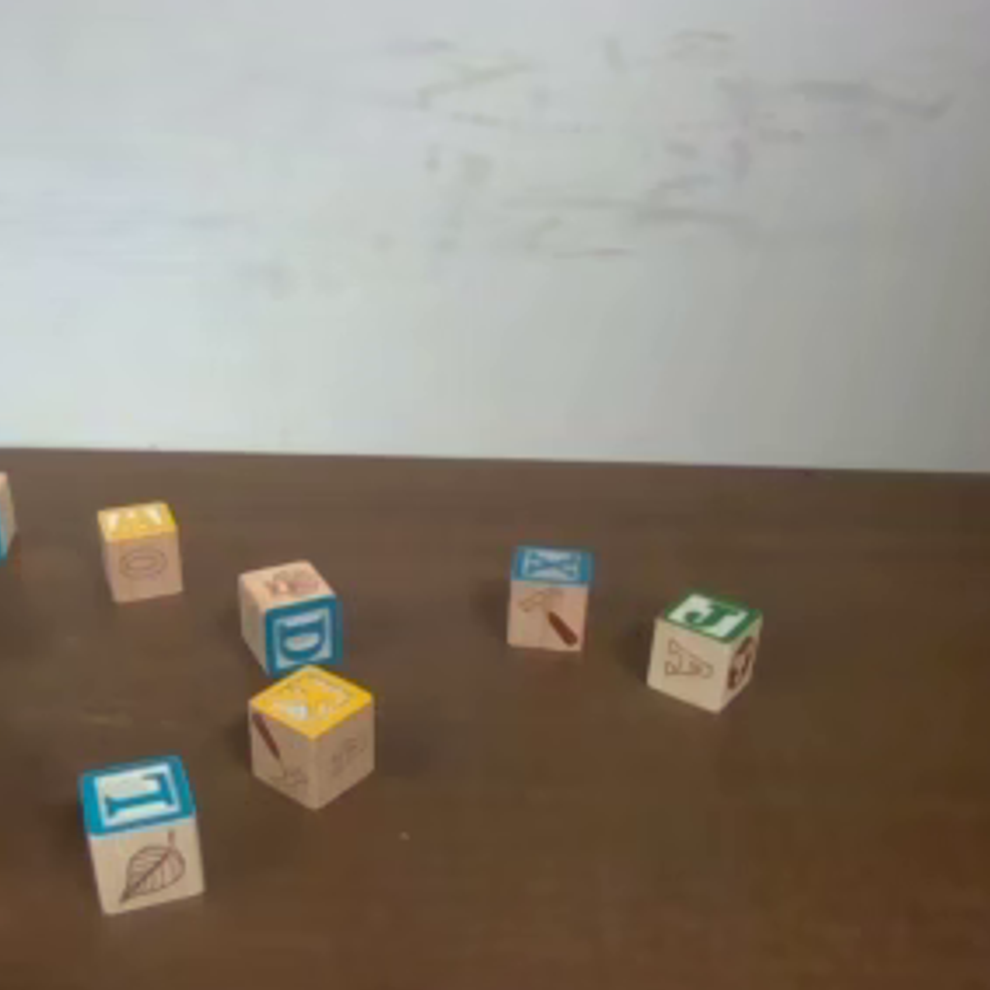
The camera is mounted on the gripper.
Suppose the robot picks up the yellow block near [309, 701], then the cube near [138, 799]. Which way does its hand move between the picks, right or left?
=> left
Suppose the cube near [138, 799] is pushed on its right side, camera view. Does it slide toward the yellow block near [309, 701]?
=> no
